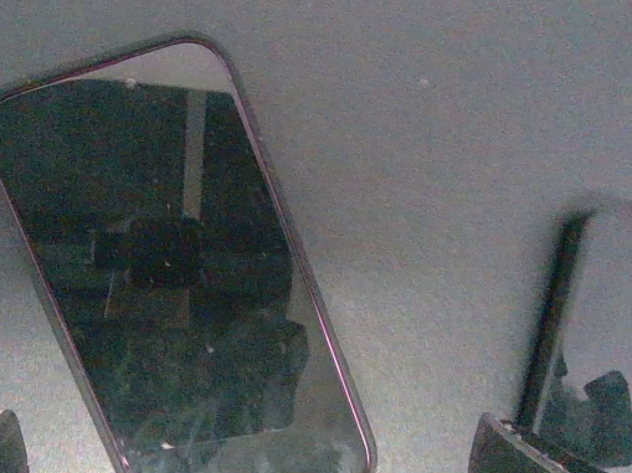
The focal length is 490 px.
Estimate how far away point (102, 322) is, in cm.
14.0
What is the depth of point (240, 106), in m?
0.147
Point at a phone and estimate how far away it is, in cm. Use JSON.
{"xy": [181, 298], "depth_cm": 14.4}
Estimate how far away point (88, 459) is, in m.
0.146
